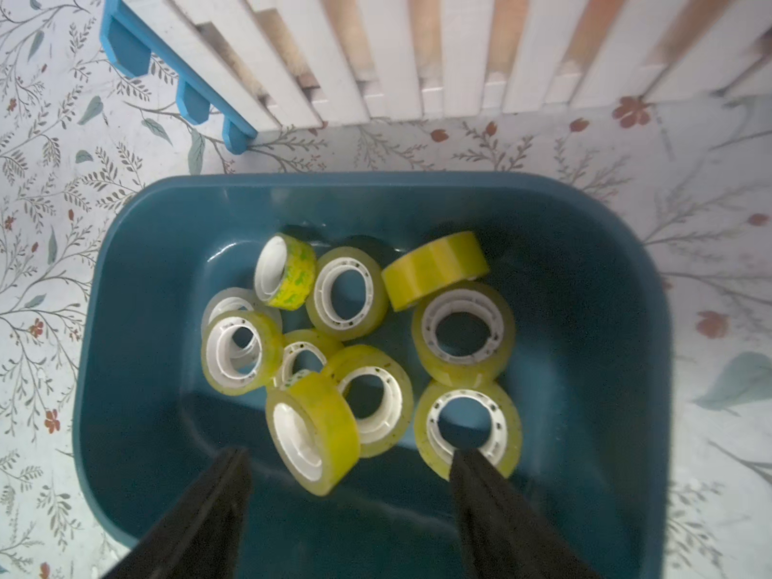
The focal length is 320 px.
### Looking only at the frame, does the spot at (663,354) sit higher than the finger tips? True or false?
True.

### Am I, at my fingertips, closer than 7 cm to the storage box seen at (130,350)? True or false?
False.

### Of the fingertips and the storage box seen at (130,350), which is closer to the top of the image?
The storage box seen at (130,350).

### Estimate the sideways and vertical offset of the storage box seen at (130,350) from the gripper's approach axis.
12.6 cm left; 2.7 cm down.

